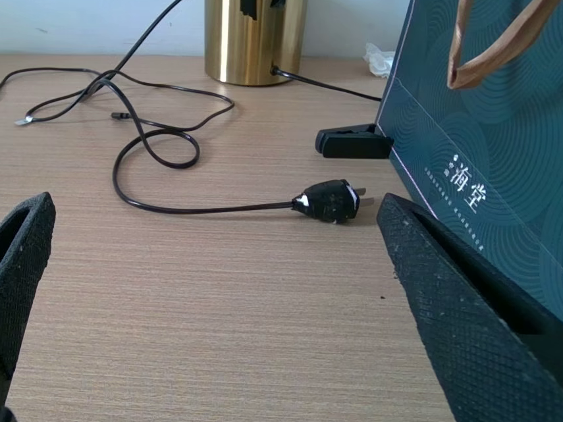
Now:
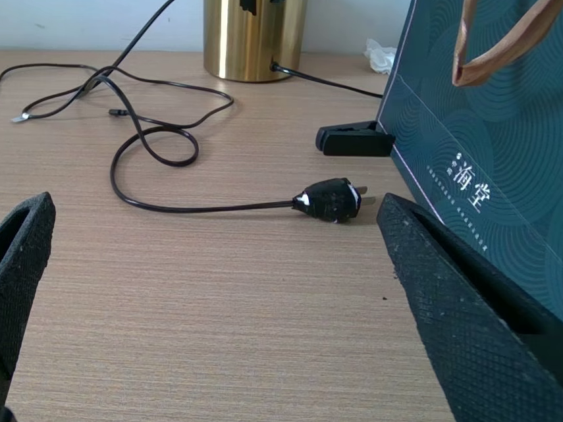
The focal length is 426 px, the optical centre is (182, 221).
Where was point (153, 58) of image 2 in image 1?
[155, 62]
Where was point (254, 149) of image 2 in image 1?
[254, 152]
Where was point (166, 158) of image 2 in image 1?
[167, 161]
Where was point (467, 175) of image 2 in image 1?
[464, 176]
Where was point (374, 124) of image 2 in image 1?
[373, 127]
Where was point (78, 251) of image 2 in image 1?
[80, 251]
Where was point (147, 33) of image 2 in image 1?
[149, 37]
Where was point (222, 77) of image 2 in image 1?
[223, 81]
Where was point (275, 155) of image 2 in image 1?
[275, 157]
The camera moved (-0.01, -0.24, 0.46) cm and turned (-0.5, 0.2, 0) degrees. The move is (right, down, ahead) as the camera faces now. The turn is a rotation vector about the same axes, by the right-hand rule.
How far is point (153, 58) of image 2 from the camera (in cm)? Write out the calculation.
Match in image 1: (155, 62)
Lens distortion: small
With the camera's turn undone = (155, 62) rotated by (0.5, -0.2, 0) degrees = (153, 58)
Disparity in x = 153 − 153 = 0 px, too small to triangulate
Estimated depth ≈ 55.9 cm
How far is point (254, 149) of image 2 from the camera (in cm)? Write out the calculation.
Match in image 1: (254, 152)
Lens distortion: small
With the camera's turn undone = (254, 152) rotated by (0.5, -0.2, 0) degrees = (253, 148)
Disparity in x = 253 − 254 = -1 px, too small to triangulate
Estimated depth ≈ 38.0 cm
